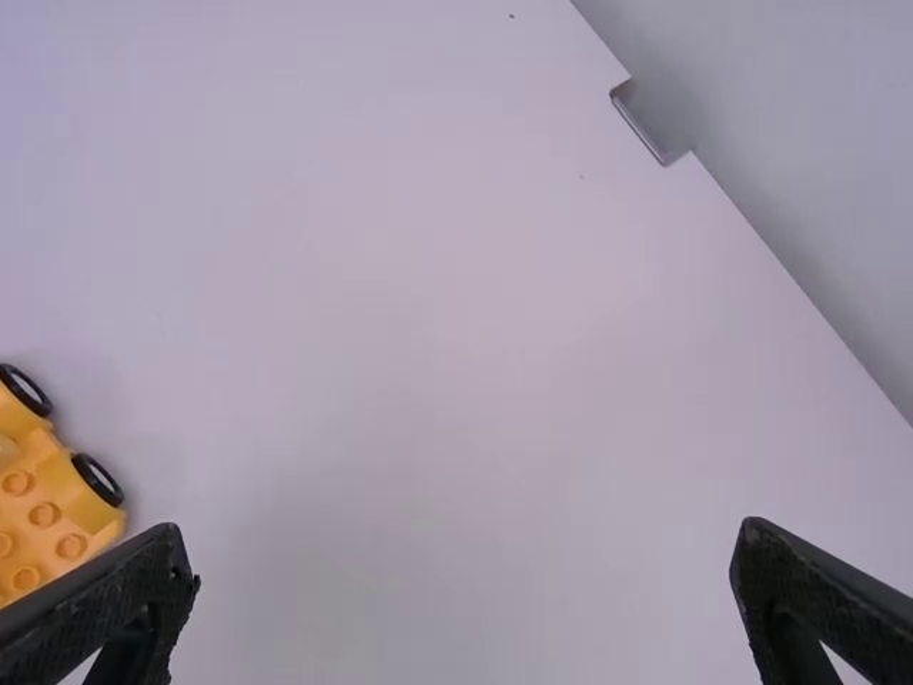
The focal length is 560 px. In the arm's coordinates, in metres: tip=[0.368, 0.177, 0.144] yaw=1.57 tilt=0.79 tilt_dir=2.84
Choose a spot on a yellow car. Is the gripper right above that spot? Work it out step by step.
Yellow car: pixel (62, 514)
Spot straight below the gripper: (351, 532)
Gap right in the image ≈ -0.112 m
Gap up in the image ≈ 0.007 m
Image right, in the arm's axes = (cos(yaw), sin(yaw)) = (cos(1.57), sin(1.57)) = (0.001, 1.000)
Image up, in the arm's axes = (-sin(yaw), cos(yaw)) = (-1.000, 0.001)
Move = gap right × image right + gap up × image up = -0.112 × (0.001, 1.000) + 0.007 × (-1.000, 0.001) = (-0.007, -0.112) m
Target = tip + move = (0.368, 0.177) + (-0.007, -0.112) = (0.361, 0.065) m
Distance to move = √((-0.007)² + (-0.112)²) = 0.112 m
Lined up (within 0.02 m)? 0.112 ≥ 0.02, so no
